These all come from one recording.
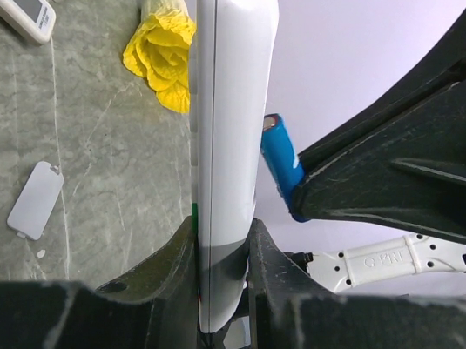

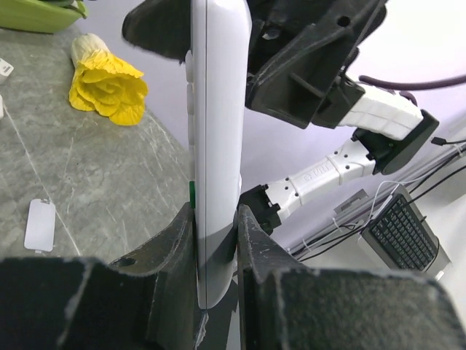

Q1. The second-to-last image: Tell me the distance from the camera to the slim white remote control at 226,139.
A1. 8.6 cm.

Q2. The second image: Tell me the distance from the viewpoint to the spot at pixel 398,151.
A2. 46.7 cm.

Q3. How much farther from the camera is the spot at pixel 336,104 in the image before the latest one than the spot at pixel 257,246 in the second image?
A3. 62.6 cm.

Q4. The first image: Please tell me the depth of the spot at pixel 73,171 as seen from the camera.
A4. 31.2 cm.

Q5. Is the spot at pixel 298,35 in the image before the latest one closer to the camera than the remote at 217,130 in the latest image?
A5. Nope.

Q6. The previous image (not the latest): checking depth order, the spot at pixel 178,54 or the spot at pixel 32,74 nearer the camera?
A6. The spot at pixel 32,74.

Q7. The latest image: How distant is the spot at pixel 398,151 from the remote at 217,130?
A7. 47.2 cm.

